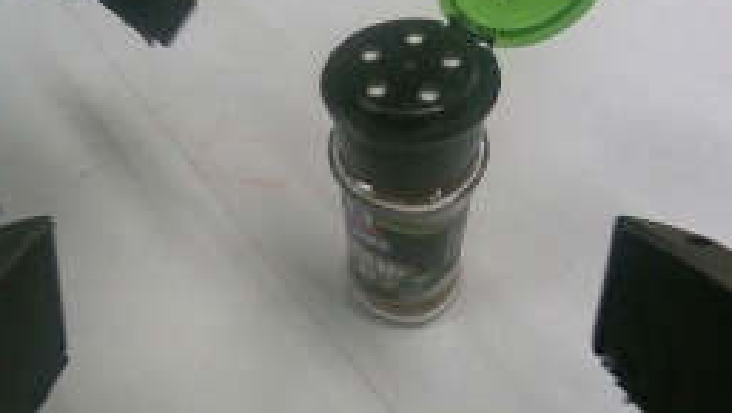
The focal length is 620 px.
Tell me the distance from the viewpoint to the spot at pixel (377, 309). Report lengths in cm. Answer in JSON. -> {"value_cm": 21.7}
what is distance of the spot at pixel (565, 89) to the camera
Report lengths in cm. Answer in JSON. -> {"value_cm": 28.0}
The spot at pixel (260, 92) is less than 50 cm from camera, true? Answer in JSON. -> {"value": true}
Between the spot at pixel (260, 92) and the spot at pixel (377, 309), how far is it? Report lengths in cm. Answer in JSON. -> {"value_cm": 12.6}
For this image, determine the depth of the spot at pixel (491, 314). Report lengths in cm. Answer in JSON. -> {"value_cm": 22.4}
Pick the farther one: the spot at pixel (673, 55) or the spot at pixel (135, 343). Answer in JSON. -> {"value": "spot at pixel (673, 55)"}
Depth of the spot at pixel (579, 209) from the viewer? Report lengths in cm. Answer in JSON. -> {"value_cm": 24.7}
